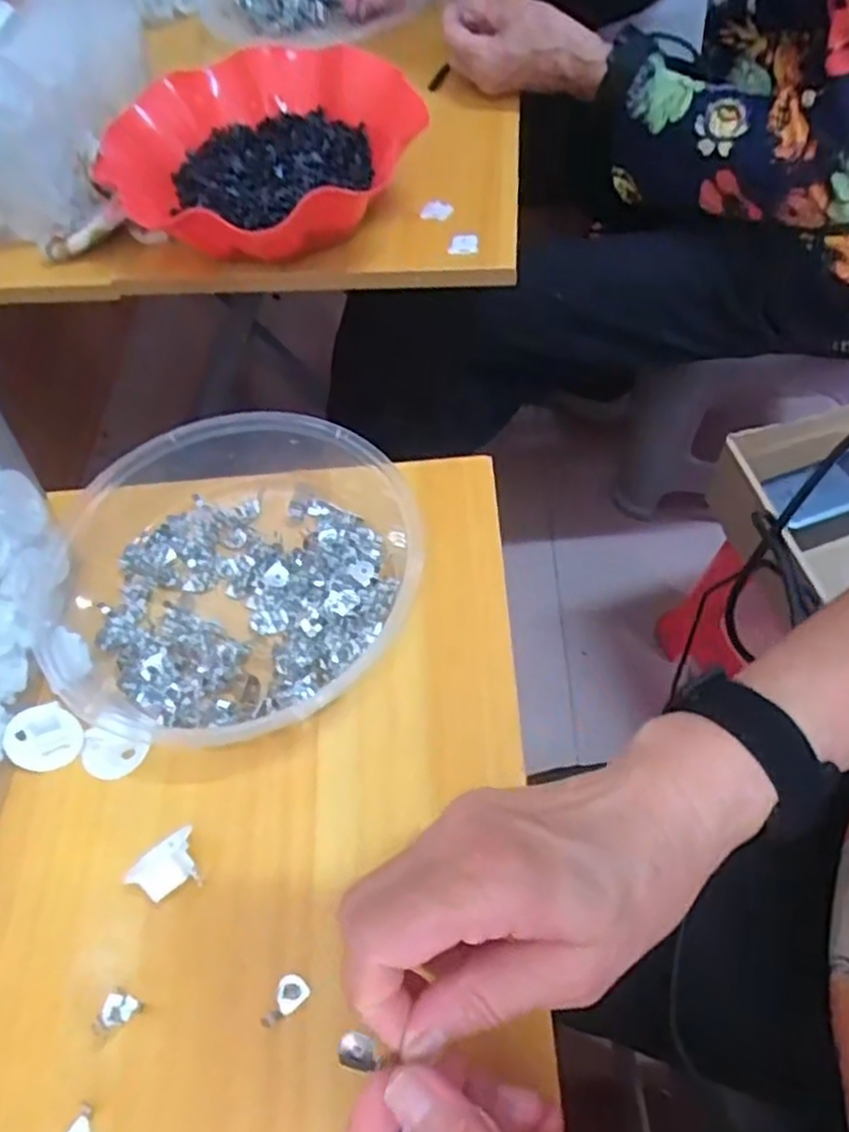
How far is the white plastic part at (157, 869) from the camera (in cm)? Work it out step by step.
Endpoints: (124, 878), (192, 829)
Actual size ≈ 3.6 cm
Apparent size = √((192 − 124)² + (878 − 829)²) = 84 px
Focal length ≈ 750 px
Depth = focal length × actual size ÷ apparent size = 750 × 3.6 ÷ 84 = 32.1 cm
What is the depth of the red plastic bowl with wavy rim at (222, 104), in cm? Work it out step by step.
Endpoints: (107, 128), (426, 128)
Actual size ≈ 23.3 cm
Apparent size = 426 − 107 = 319 px
Depth = focal length × actual size ÷ apparent size = 750 × 23.3 ÷ 319 = 54.8 cm
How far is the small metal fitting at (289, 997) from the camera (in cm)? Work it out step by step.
Endpoints: (295, 973), (270, 1027)
Actual size ≈ 2.3 cm
Apparent size = √((295 − 270)² + (1027 − 973)²) = 60 px
Depth = focal length × actual size ÷ apparent size = 750 × 2.3 ÷ 60 = 28.7 cm
